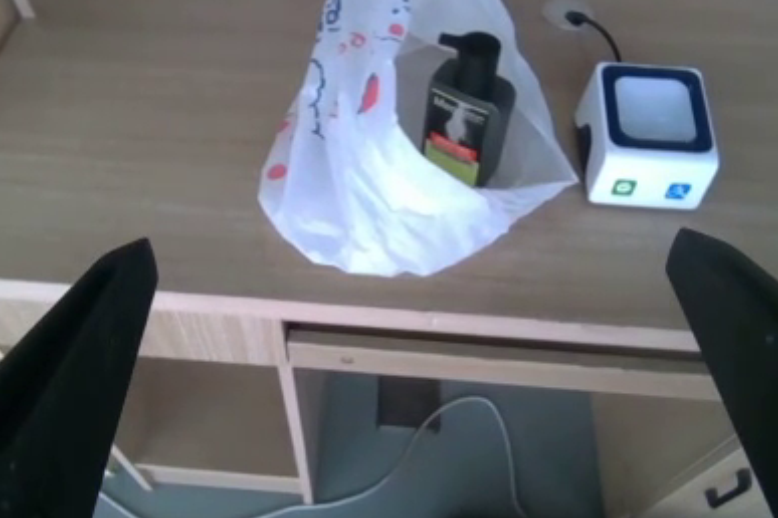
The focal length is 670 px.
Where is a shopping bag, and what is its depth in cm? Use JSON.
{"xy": [368, 153], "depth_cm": 45.1}
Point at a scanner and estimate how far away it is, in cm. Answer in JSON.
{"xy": [650, 133], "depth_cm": 54.6}
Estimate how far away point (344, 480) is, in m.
1.151
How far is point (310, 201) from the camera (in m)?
0.507
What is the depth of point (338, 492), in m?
1.139
